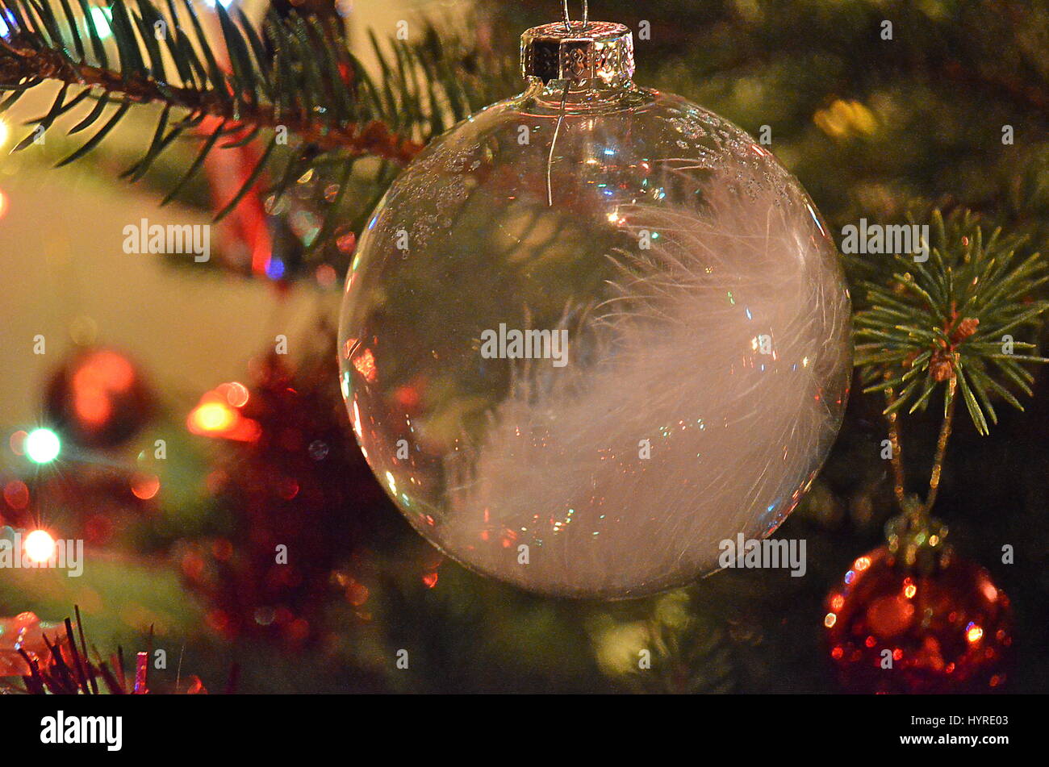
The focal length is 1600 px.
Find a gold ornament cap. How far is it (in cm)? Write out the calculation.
Position in the image: (578, 52)
Edge pixels: (521, 52), (633, 52)
Size in the image = 633 - 521 = 112 px
Real size ≈ 1.7 cm
Distance from the camera = focal length × real size / size in the image = 1600 × 1.7 / 112 = 24.3 cm
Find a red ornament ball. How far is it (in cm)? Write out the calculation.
Position in the image: (918, 627)
Edge pixels: (824, 619), (1010, 634)
Size in the image = √((1010 - 824)² + (634 - 619)²) = 187 px
Real size ≈ 3.5 cm
Distance from the camera = focal length × real size / size in the image = 1600 × 3.5 / 187 = 29.9 cm
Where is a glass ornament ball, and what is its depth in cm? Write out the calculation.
Position in the image: (596, 340)
Edge pixels: (579, 596), (612, 27)
Size in the image = √((612 - 579)² + (596 - 27)²) = 570 px
Real size ≈ 8.4 cm
Distance from the camera = focal length × real size / size in the image = 1600 × 8.4 / 570 = 23.6 cm
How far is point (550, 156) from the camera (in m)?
0.233
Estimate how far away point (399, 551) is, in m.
0.357
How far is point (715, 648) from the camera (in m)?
0.352
